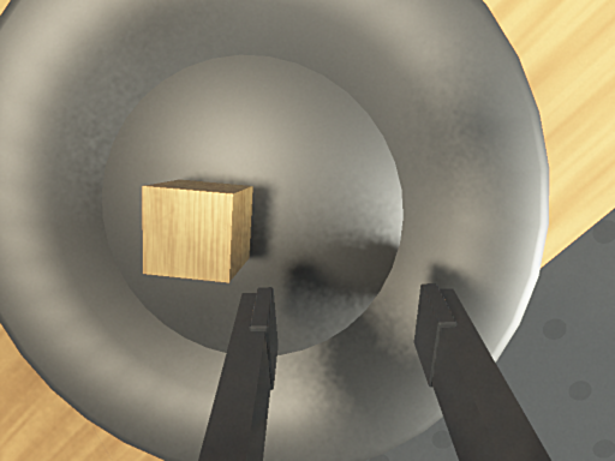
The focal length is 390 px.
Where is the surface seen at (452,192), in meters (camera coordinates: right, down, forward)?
(0.052, -0.014, 0.140)

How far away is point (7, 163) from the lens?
0.476 ft

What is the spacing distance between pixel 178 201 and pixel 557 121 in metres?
0.137

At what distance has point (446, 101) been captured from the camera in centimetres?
13.2

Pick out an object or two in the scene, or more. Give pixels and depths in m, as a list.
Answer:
- cube [196,229]: 0.126 m
- plate [340,210]: 0.150 m

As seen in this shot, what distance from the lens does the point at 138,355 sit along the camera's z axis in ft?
0.537

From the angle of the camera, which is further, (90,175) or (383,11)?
(90,175)

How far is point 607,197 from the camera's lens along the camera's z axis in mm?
146

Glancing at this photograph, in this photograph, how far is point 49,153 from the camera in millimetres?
148

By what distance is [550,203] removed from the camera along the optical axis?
148mm

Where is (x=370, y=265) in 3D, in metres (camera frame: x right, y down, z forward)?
(0.025, 0.014, 0.154)

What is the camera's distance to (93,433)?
0.185 meters

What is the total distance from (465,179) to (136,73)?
126 millimetres

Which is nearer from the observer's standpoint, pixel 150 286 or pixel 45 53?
pixel 45 53

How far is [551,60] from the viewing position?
138 mm

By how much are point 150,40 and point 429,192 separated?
11.5 centimetres

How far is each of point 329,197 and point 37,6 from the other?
4.66 inches
